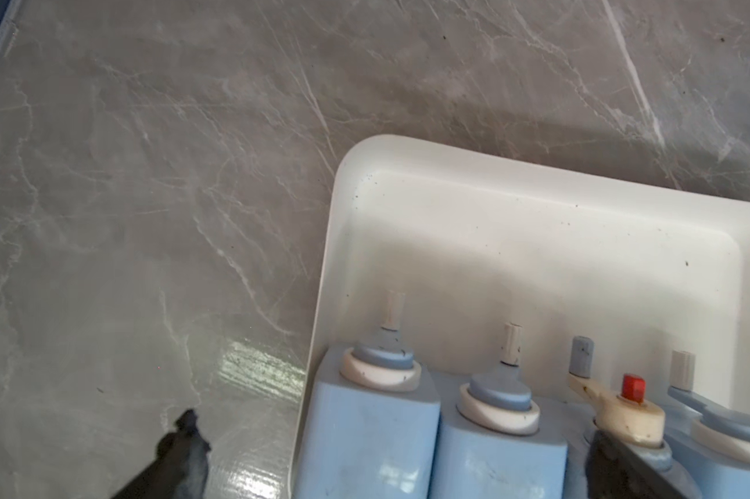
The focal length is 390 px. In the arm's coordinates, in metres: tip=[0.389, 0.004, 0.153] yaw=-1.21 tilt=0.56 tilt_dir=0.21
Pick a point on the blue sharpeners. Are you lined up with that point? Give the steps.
Blue sharpeners: at (367, 462)
Going straight down, the gripper lands at: (386, 380)
Offset right in the picture ≈ -0.007 m
Offset up in the picture ≈ -0.028 m
Picture right, in the arm's axes = (cos(yaw), sin(yaw)) = (cos(-1.21), sin(-1.21)) = (0.353, -0.936)
Picture up, in the arm's axes = (-sin(yaw), cos(yaw)) = (0.936, 0.353)
Move = offset right × picture right + offset up × picture up = -0.007 × (0.353, -0.936) + (-0.028) × (0.936, 0.353) = (-0.029, -0.003) m
New position = tip + move = (0.389, 0.004) + (-0.029, -0.003) = (0.360, 0.001) m
Length of the move = √((-0.029)² + (-0.003)²) = 0.029 m
Lined up (within 0.02 m)? 0.029 ≥ 0.02, so no
